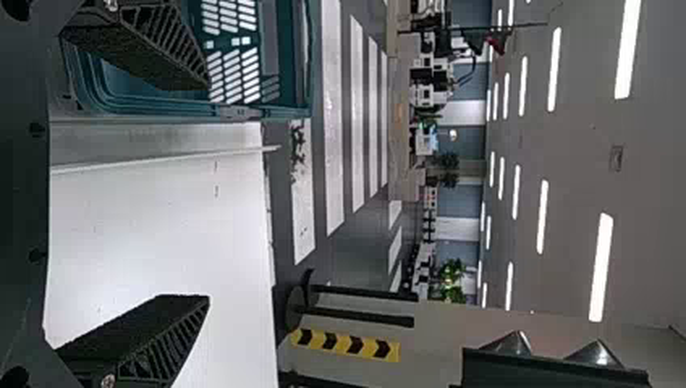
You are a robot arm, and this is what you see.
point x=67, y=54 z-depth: 16 cm
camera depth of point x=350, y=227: 411 cm
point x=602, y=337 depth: 248 cm
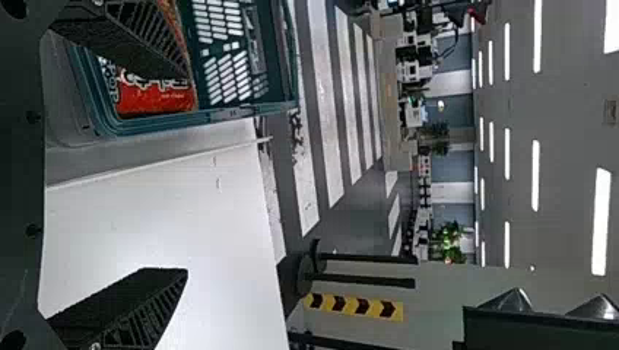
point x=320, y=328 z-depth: 260 cm
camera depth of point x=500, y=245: 858 cm
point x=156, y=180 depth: 41 cm
